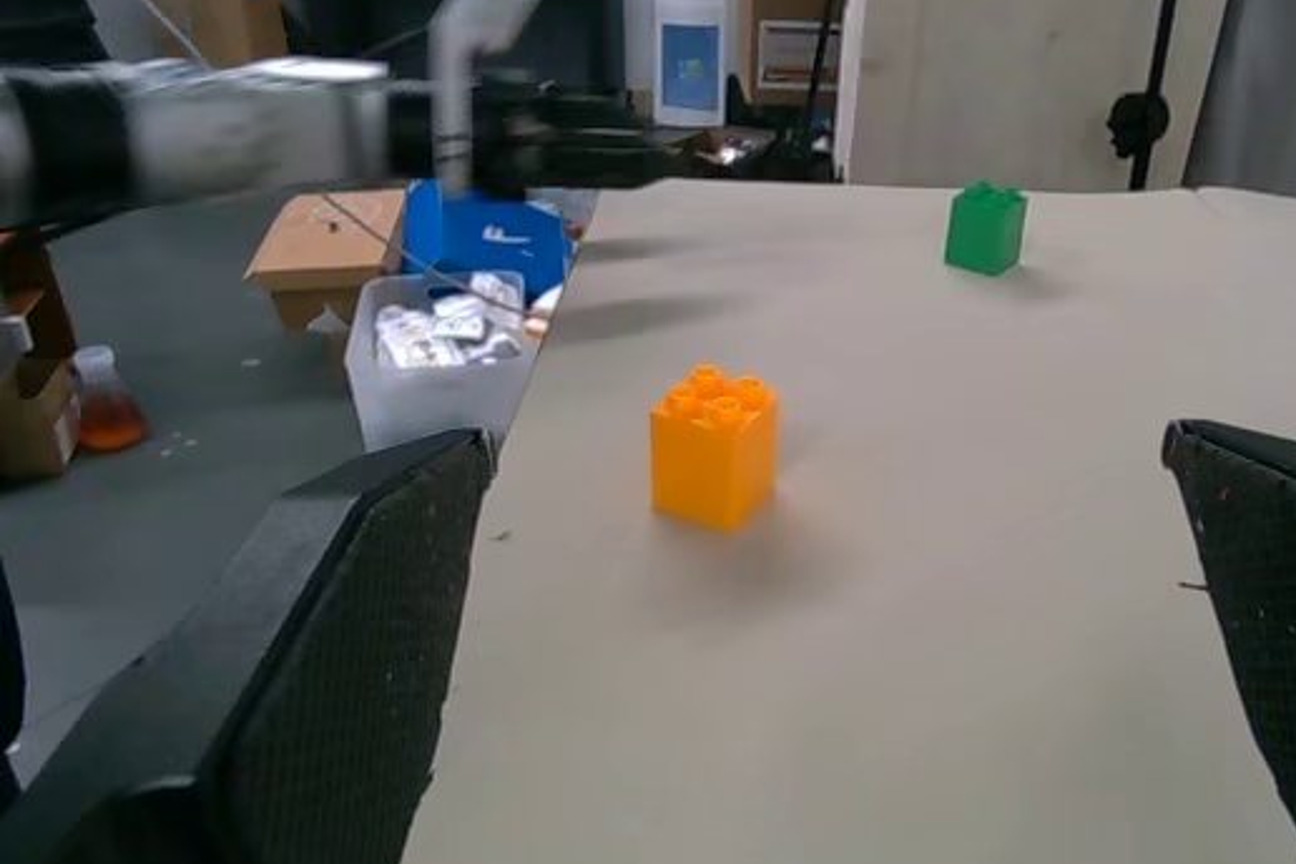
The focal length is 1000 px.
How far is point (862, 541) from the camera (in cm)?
32.7
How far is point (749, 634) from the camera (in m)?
0.286
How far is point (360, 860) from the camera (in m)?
0.069
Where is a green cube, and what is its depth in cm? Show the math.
Pixel: (985, 217)
Edges: (980, 271), (992, 186)
Span in pixels = sqrt((992 - 980)**2 + (271 - 186)**2) = 86 px
Real span ~ 4.8 cm
Distance = focal length * real span / span in pixels = 1000 * 4.8 / 86 = 55.8 cm
